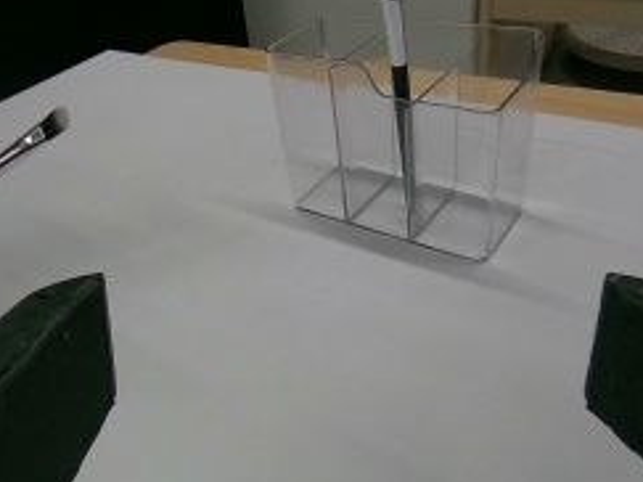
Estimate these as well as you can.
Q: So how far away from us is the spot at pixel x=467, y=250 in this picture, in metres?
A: The spot at pixel x=467, y=250 sits about 0.303 metres away.
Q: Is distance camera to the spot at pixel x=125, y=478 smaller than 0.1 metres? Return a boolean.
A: false
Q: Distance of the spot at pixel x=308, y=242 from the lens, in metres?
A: I'd estimate 0.335 metres.
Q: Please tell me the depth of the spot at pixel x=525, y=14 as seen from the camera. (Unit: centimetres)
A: Roughly 144.0 centimetres.
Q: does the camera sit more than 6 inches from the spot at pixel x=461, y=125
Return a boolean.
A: true
